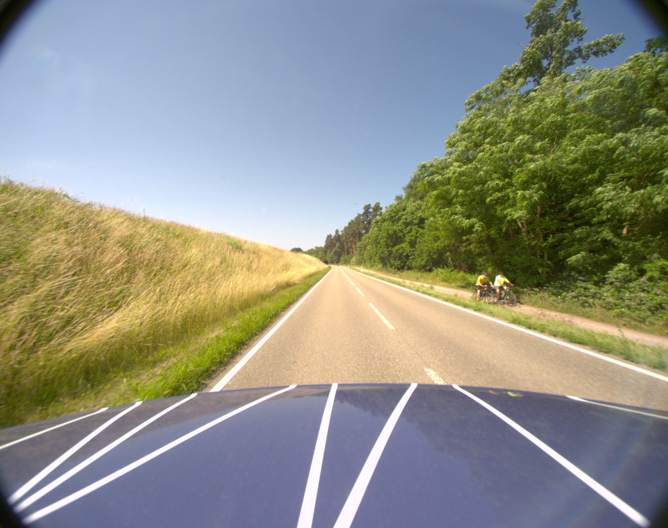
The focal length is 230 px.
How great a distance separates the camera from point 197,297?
701 centimetres

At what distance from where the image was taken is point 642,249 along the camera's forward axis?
33.8ft

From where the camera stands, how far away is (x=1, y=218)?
5.91 m

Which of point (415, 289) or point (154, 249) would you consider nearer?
point (154, 249)

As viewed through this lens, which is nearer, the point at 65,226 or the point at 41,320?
the point at 41,320

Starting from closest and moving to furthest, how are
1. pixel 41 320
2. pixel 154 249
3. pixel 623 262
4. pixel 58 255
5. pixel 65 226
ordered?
pixel 41 320
pixel 58 255
pixel 65 226
pixel 154 249
pixel 623 262

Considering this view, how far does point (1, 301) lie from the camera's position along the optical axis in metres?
3.90

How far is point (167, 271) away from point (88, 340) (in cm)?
420

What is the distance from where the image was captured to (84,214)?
329 inches

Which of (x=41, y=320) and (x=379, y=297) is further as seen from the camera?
(x=379, y=297)

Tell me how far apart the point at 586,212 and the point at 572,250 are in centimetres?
213

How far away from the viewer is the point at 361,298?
11307mm

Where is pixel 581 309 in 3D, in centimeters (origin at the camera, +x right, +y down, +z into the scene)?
(1053, 182, 1005)

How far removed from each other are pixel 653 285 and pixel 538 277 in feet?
13.0

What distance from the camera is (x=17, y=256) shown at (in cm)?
523

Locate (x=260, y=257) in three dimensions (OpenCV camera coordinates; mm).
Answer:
(-7439, -888, 23194)

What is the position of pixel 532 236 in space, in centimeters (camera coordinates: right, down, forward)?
(1117, -173, 1327)

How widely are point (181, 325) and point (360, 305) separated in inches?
243

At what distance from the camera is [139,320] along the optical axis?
15.4 feet

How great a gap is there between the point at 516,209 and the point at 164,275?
14.1 metres

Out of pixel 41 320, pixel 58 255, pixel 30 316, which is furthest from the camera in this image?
pixel 58 255

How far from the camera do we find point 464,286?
70.2 feet

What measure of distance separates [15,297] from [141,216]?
10419 millimetres
